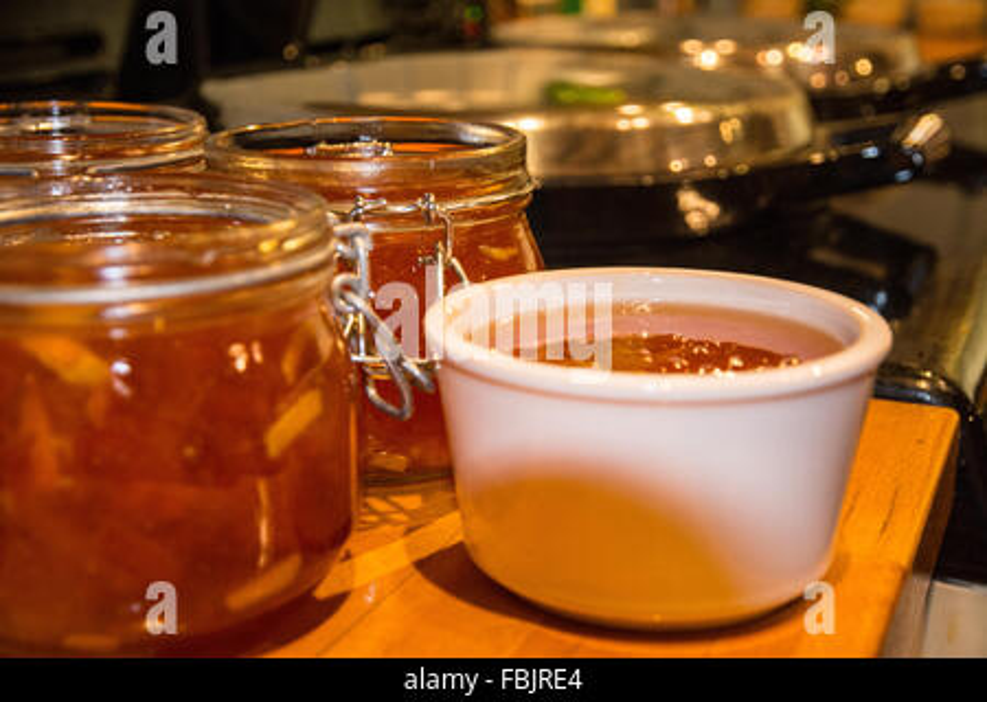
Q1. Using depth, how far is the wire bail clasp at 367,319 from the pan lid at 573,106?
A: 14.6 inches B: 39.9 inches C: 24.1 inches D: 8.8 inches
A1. A: 14.6 inches

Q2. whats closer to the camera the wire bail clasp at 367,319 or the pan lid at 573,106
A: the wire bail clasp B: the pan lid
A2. A: the wire bail clasp

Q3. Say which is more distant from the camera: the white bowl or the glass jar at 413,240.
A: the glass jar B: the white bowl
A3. A: the glass jar

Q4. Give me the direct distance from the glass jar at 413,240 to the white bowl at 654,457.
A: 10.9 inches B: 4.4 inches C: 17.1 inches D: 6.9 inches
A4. B: 4.4 inches

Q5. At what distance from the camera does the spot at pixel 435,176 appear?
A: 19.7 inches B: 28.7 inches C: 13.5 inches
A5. A: 19.7 inches

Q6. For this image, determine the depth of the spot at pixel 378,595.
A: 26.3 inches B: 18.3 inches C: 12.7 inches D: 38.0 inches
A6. B: 18.3 inches

